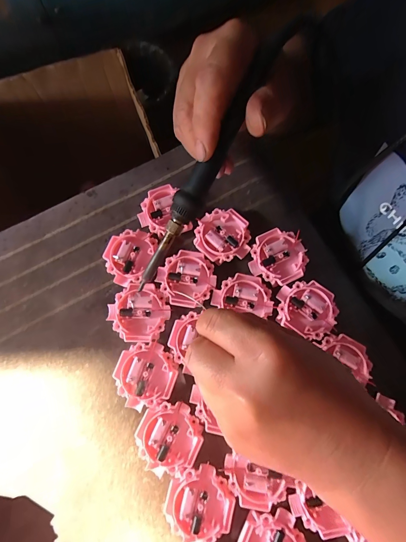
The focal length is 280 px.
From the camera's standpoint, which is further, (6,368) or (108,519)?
(6,368)

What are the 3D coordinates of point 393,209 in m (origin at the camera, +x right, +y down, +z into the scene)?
(0.169, -0.055, 0.251)

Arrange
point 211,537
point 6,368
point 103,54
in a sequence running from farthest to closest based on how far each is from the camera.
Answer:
point 103,54
point 6,368
point 211,537

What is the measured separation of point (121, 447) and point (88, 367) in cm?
7.4

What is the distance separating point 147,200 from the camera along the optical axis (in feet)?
0.928

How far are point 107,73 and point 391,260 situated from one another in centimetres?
64.8

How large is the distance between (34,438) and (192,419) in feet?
0.458

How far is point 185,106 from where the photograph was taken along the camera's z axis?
18.9 cm

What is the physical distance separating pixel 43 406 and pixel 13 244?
15.9 centimetres

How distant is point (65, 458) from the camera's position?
24.1 centimetres

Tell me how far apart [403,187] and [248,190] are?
0.443 ft

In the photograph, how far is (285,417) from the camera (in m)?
0.141

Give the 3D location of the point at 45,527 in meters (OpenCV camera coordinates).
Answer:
(-0.128, 0.208, 0.230)

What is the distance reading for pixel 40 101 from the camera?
1.971 feet

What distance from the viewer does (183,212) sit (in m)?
0.199

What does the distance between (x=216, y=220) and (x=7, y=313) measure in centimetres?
22.0

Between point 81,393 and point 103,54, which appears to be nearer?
point 81,393

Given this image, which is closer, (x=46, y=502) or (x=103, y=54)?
(x=46, y=502)

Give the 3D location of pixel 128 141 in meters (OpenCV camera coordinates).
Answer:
(-0.215, -0.375, 0.822)

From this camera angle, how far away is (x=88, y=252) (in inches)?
11.19

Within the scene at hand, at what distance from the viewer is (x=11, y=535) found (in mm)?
227

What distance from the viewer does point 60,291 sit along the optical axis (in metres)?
0.275

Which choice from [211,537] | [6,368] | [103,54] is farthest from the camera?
[103,54]
